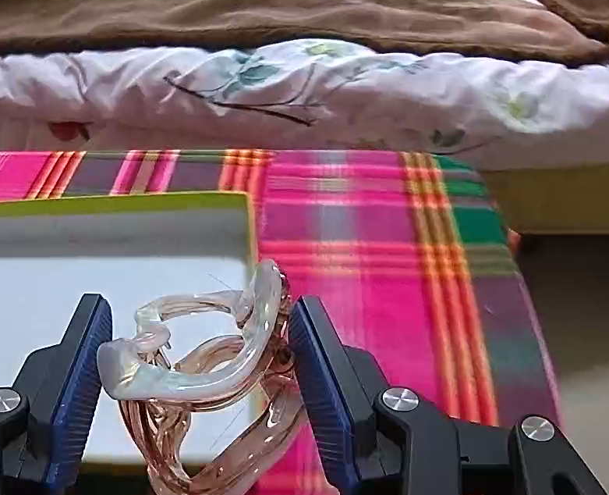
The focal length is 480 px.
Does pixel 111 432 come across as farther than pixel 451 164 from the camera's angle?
No

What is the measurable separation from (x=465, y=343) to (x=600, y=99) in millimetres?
550

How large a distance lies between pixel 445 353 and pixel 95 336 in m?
0.190

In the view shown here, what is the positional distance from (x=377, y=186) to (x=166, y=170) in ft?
0.495

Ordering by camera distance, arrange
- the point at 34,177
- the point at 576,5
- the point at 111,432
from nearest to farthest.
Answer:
the point at 111,432
the point at 34,177
the point at 576,5

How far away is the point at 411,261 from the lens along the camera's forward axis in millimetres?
284

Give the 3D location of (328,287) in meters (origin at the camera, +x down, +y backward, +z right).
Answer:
(0.022, -0.268, 0.014)

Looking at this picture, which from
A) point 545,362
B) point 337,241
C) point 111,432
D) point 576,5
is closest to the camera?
point 111,432

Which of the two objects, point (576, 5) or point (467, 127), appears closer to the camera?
point (467, 127)

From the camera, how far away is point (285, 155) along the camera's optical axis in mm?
350

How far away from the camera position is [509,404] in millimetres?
221

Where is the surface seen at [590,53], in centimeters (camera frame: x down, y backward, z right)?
(-29.6, -66.3, 50.8)

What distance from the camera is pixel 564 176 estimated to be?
0.632 m

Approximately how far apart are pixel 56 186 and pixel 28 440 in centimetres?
29.3

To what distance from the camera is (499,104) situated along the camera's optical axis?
22.66 inches

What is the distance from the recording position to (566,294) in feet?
2.991

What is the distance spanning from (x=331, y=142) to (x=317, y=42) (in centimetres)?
14.3

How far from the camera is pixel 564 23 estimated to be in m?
0.779

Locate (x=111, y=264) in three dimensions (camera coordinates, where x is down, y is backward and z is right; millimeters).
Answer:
(11, -265, -112)

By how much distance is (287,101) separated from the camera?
55.8 cm

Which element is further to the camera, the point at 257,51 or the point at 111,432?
the point at 257,51

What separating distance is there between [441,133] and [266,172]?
0.329m

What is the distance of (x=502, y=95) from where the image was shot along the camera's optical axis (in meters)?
0.582
